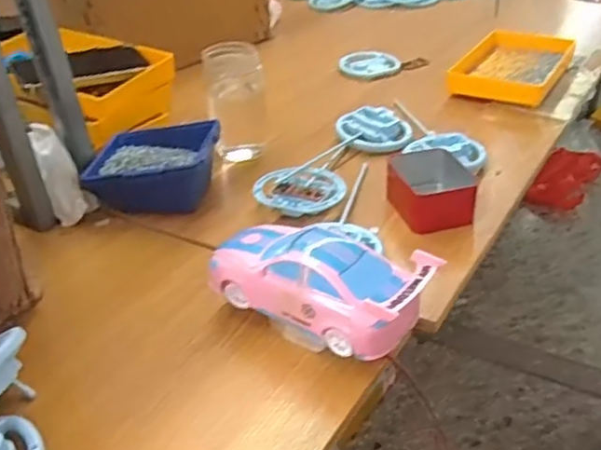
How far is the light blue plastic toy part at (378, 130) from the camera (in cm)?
84.5
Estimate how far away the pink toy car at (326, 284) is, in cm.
53.7
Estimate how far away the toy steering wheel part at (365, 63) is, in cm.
105.5
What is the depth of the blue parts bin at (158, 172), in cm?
73.7
